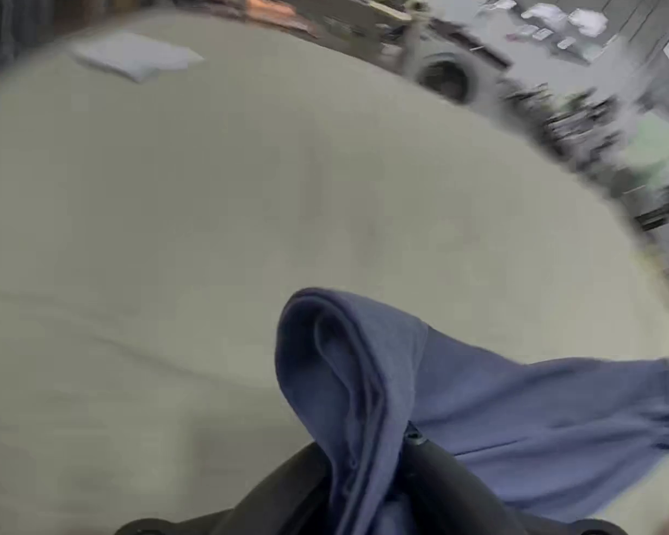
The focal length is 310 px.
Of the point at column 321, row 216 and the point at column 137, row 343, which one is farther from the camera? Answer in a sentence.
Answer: The point at column 321, row 216 is deeper.
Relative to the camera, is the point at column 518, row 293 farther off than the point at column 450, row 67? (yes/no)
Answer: no
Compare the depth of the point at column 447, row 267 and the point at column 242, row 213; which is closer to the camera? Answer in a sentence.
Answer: The point at column 242, row 213 is nearer the lens.
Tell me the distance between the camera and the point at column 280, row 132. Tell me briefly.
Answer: 36.7 centimeters.
